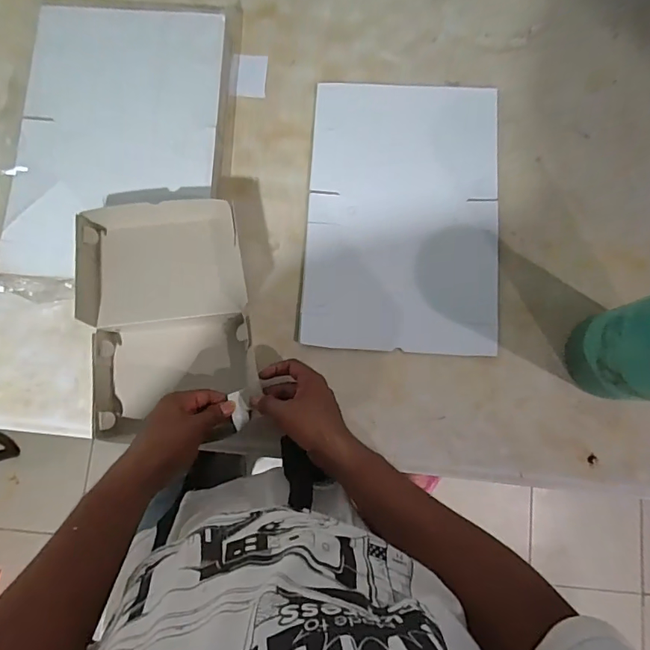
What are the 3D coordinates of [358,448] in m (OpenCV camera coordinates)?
(0.031, 0.115, 0.420)

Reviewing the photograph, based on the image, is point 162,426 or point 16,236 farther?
point 16,236

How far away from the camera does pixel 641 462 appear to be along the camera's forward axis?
530 mm

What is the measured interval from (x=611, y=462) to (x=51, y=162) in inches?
29.77

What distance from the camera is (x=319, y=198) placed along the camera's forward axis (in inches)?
22.71

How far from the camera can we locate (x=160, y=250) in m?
0.520

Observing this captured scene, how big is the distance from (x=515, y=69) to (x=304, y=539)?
2.033ft

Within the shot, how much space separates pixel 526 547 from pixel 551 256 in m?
0.985

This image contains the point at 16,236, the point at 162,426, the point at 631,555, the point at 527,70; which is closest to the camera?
the point at 162,426

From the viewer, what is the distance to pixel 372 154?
0.571 meters

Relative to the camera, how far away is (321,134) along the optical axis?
57.9 cm

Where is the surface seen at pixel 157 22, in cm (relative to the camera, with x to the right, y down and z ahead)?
(-20.5, -37.1, 54.8)

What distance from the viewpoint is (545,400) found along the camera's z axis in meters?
0.541

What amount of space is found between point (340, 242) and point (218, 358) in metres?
0.209

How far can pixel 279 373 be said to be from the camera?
0.507 m

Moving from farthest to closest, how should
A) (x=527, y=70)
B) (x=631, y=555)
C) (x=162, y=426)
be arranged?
1. (x=631, y=555)
2. (x=527, y=70)
3. (x=162, y=426)

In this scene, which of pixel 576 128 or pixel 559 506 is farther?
pixel 559 506

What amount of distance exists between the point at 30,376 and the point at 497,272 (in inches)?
23.02

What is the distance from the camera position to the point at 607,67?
57.0 centimetres

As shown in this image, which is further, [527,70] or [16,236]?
[527,70]

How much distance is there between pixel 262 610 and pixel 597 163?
1.998ft

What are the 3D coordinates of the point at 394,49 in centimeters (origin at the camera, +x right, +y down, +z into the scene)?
(9.2, -36.5, 59.5)

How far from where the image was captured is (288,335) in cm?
55.3
